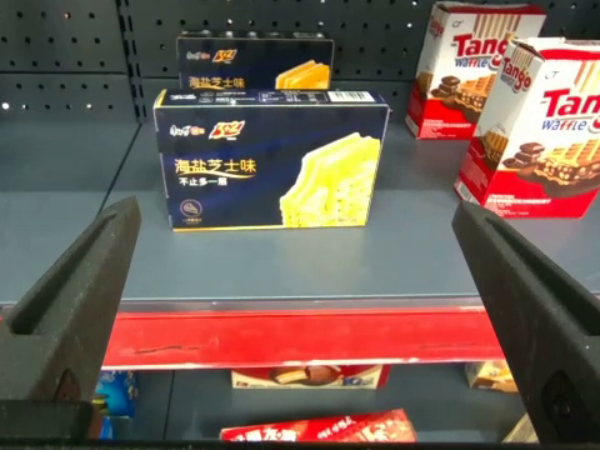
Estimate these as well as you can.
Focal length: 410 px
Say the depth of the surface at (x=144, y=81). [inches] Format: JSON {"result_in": 17.3}
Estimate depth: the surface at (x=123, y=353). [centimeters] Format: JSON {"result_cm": 25.8}
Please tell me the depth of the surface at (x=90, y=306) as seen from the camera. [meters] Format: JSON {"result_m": 0.083}
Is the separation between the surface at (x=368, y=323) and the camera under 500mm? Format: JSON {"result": true}
